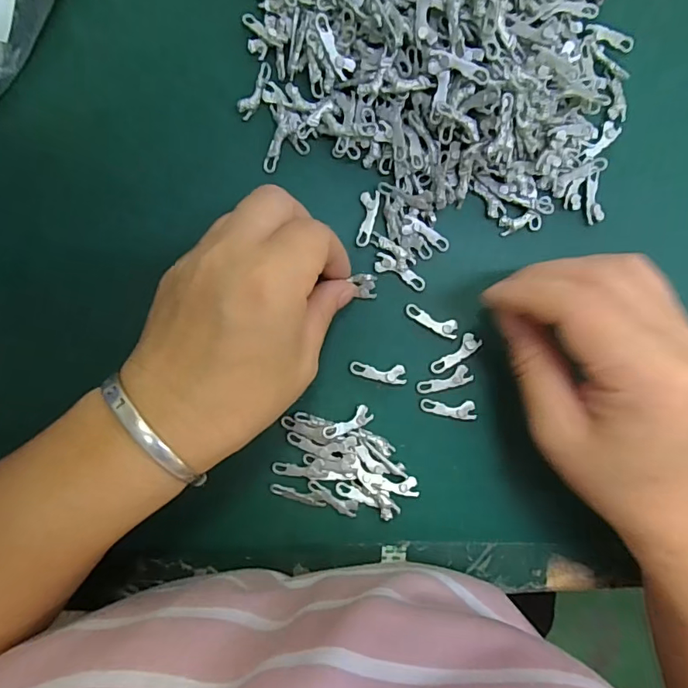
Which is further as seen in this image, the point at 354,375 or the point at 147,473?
the point at 354,375

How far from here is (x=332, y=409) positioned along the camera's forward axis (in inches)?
9.98

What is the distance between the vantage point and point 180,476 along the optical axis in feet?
0.621

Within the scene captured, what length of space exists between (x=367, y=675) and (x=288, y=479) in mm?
105

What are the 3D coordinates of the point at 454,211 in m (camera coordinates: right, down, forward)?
(0.056, -0.068, 0.251)

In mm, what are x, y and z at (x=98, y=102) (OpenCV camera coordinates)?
(-119, -118, 241)

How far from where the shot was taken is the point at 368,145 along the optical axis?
0.243 meters

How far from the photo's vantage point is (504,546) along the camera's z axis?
0.262 metres

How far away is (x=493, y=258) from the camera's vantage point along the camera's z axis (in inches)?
10.05

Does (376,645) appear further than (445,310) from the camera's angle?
No

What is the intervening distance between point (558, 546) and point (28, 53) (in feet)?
1.178

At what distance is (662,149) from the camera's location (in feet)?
0.827

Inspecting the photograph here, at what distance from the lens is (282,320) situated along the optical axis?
0.603 feet

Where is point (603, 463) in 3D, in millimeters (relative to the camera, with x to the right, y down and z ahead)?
(97, 45, 186)

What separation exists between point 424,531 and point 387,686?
10.2 cm

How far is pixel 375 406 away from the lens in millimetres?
255

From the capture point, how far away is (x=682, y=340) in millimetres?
175

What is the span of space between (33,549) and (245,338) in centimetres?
10.2

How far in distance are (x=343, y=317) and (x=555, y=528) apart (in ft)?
0.510

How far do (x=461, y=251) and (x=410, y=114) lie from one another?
0.232 ft

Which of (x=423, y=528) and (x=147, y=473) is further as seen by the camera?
(x=423, y=528)
